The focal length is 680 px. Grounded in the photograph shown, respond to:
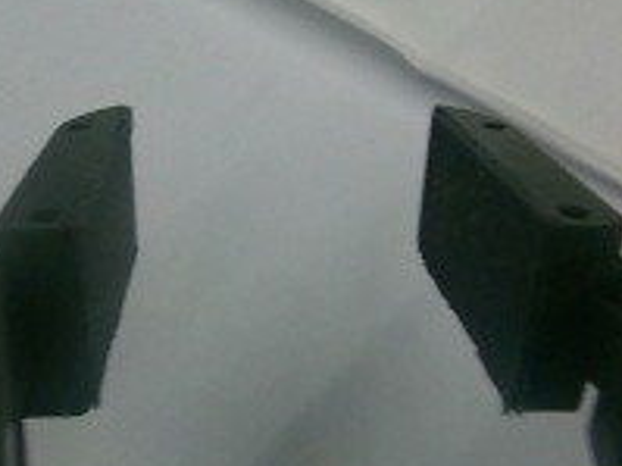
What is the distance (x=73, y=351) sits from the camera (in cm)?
8.0

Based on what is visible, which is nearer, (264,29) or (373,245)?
(373,245)

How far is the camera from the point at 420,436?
0.140 metres

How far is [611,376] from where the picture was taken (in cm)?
8.2

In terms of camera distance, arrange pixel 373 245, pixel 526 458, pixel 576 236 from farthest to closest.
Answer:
pixel 373 245 → pixel 526 458 → pixel 576 236

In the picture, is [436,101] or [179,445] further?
[436,101]

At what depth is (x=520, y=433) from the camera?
5.48 inches

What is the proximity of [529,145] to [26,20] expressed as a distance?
0.607 ft

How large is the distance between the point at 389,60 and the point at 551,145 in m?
0.050

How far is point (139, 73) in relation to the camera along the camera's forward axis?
20.0 cm

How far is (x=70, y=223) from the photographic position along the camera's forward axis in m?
0.075

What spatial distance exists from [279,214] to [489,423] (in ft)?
0.218

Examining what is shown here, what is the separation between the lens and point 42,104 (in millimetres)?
197

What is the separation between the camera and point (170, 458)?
140 millimetres

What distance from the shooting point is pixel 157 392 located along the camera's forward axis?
14.8cm

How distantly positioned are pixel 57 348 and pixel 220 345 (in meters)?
0.074

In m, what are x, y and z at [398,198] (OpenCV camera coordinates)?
(0.021, -0.009, 0.170)

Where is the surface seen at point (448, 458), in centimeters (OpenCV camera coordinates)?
(2.6, 4.3, 13.8)

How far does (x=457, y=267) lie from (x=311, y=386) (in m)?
0.056

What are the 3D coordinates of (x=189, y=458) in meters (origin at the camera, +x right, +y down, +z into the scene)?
(-0.025, 0.046, 0.140)

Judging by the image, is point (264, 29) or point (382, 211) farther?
point (264, 29)

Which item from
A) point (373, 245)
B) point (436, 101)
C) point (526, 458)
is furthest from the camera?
point (436, 101)

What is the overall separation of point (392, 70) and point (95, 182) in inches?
4.89
